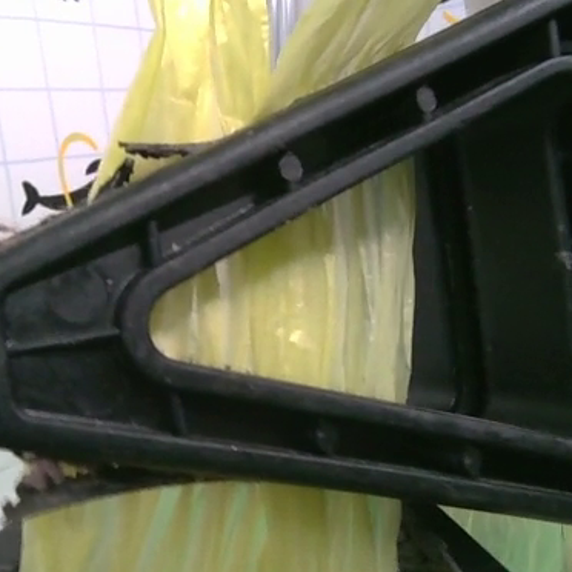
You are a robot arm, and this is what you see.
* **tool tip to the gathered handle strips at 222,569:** 20 mm.
